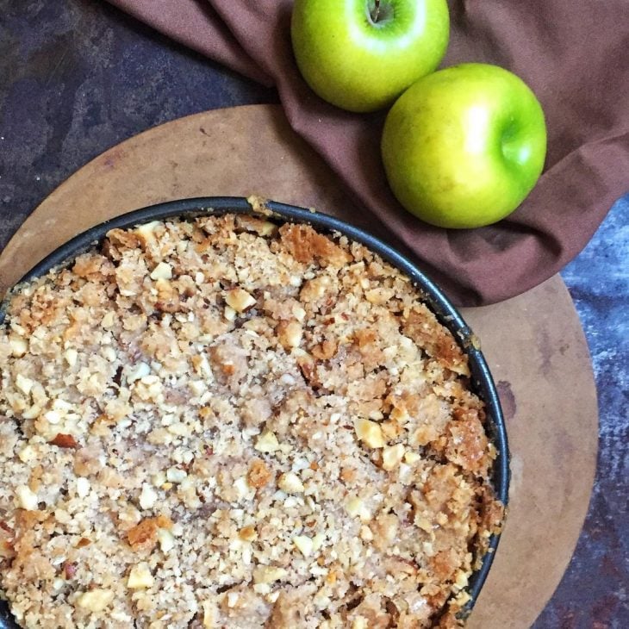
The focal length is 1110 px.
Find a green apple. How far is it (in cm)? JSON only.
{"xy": [464, 145], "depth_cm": 49.2}
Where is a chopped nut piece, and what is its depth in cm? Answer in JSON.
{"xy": [95, 600], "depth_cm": 48.7}
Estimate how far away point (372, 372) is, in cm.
51.4
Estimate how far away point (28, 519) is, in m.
0.49
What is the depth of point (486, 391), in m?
0.51
